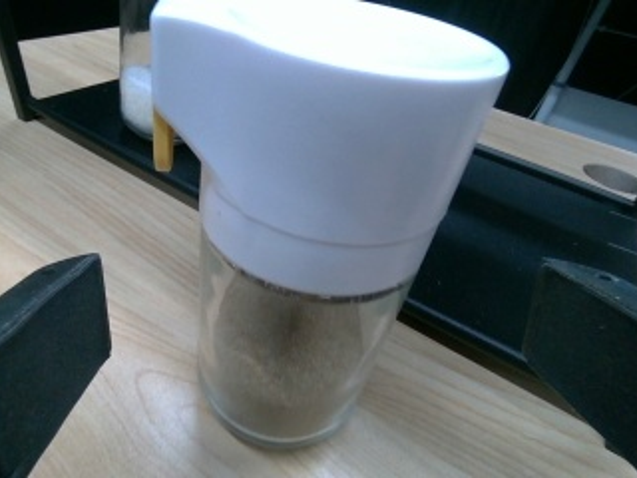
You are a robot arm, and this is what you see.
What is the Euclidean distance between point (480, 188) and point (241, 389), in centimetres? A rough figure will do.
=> Somewhere around 23 cm.
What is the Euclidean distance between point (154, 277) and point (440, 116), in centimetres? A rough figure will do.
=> Somewhere around 16 cm.
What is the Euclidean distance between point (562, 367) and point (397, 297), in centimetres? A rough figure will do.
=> Somewhere around 4 cm.
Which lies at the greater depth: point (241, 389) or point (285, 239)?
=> Point (241, 389) is more distant.
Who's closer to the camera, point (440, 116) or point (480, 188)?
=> That's point (440, 116).
